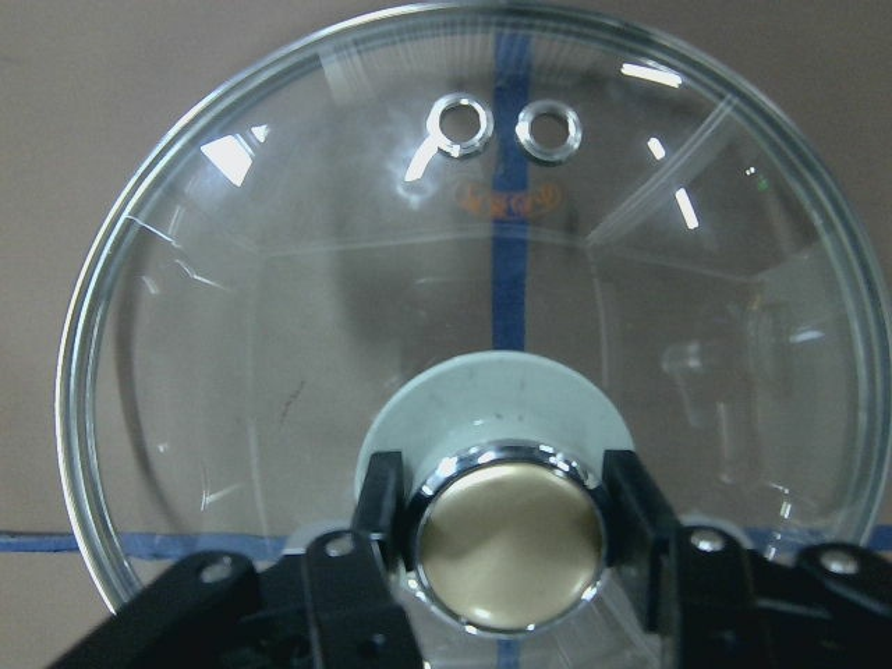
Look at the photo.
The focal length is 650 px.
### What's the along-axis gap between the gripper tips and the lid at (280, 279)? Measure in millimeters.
Still 44 mm.

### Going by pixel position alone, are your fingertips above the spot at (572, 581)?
Yes.

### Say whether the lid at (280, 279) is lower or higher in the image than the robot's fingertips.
The lid at (280, 279) is higher in the image.

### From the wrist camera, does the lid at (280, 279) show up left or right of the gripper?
Going by the photo, left.

